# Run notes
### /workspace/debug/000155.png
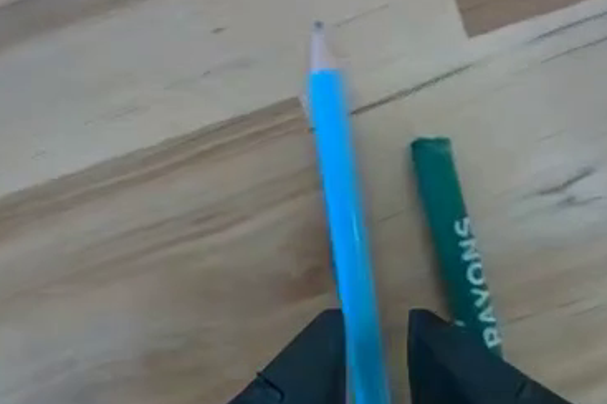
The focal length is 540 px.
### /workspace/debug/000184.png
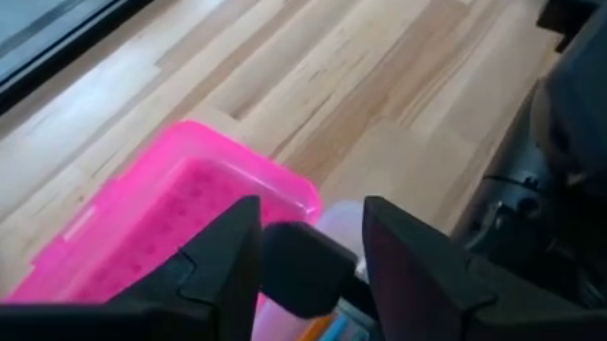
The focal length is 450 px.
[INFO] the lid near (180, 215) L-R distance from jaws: 8.4 cm to the left
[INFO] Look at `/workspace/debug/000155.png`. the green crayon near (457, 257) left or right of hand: right
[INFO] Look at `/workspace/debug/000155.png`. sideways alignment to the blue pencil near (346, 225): 0.7 cm to the left
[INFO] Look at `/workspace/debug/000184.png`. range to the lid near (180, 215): 33.3 cm
